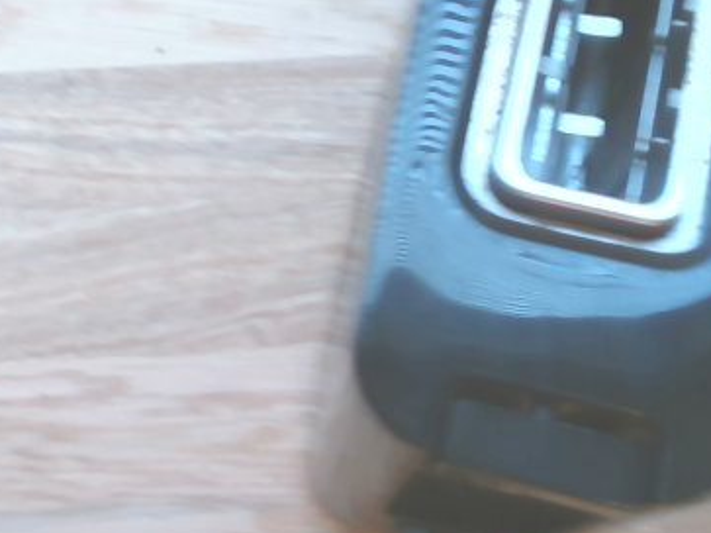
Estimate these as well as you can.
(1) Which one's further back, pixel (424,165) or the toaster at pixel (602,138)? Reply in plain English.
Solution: Of pixel (424,165) and the toaster at pixel (602,138), the one sitting further away is the toaster at pixel (602,138).
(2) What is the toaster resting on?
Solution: The toaster is resting on a light surface with a wood look.
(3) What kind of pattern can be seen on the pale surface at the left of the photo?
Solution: It has a streaky wood-grain pattern.
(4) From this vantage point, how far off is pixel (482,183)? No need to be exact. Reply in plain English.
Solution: The z-distance from the camera to pixel (482,183) is 0.23 m.
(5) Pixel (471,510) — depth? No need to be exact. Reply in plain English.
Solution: The camera is separated from pixel (471,510) by 0.27 m.
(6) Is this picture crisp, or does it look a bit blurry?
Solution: It looks rather blurry, with soft edges throughout.
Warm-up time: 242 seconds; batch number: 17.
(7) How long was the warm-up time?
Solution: The warm-up time was 242 seconds.
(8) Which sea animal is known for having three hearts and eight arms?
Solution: The octopus
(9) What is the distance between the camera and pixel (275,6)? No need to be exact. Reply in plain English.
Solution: Looking through the camera, pixel (275,6) is about 0.40 m away.
